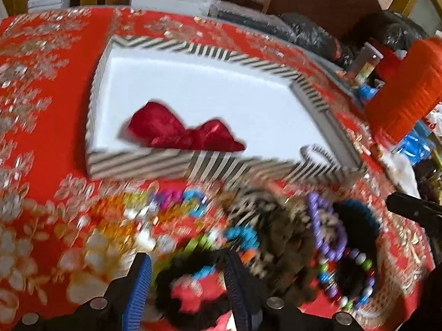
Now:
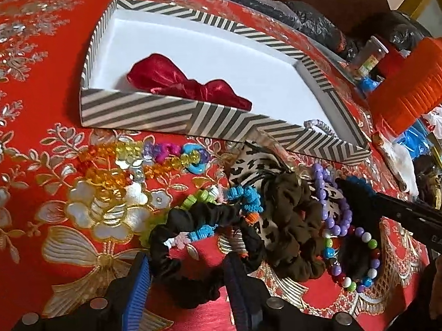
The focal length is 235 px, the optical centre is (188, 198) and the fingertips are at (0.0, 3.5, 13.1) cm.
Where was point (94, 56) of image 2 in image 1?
[95, 106]
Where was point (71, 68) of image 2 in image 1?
[74, 115]
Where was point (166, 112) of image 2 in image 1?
[167, 164]
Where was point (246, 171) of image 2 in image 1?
[242, 210]
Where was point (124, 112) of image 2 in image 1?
[128, 166]
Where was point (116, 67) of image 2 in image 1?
[118, 115]
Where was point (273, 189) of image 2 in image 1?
[268, 225]
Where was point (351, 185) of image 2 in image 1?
[347, 209]
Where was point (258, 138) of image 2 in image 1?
[253, 177]
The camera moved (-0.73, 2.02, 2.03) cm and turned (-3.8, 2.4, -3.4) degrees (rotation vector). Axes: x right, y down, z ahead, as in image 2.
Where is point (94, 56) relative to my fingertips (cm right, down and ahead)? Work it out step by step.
Same point in image 1: (95, 106)
Lens distortion: too large to triangulate
Depth by eye ≈ 16.6 cm
Right of the camera ≈ -8.2 cm
Down from the camera ≈ -12.5 cm
Offset = (right, down, depth) − fingertips = (-8.2, -12.5, 16.6) − (0.0, 3.5, 13.1) = (-8.2, -16.0, 3.5) cm
Between the fingers? no
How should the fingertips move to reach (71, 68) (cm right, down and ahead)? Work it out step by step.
Same point in image 1: (74, 115)
Lens distortion: too large to triangulate
Depth by eye ≈ 18.2 cm
Right of the camera ≈ -11.4 cm
Down from the camera ≈ -12.7 cm
Offset = (right, down, depth) − fingertips = (-11.4, -12.7, 18.2) − (0.0, 3.5, 13.1) = (-11.4, -16.2, 5.1) cm
Between the fingers? no
